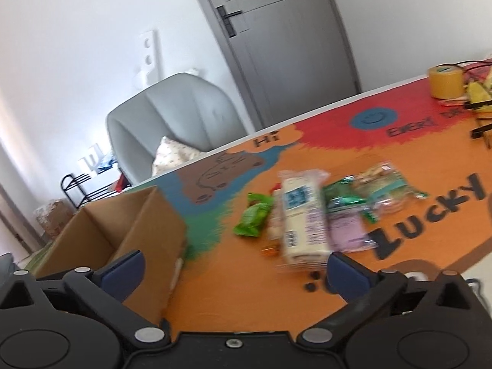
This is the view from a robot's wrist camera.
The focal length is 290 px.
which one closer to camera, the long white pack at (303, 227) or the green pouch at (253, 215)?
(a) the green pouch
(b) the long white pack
b
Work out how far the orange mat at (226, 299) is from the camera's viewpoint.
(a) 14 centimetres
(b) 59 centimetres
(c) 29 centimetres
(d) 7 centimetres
c
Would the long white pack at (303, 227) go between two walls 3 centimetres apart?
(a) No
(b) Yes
a
